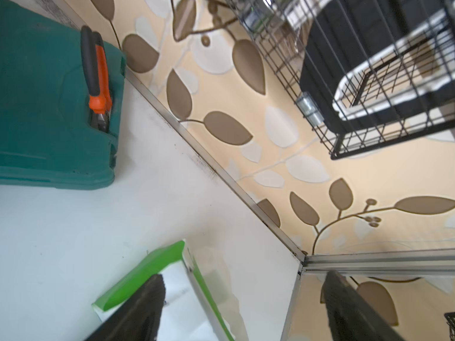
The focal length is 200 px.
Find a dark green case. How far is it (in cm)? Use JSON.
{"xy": [25, 138], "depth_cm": 25.4}
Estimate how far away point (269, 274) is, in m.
0.491
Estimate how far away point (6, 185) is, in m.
0.269
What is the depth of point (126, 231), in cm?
33.7
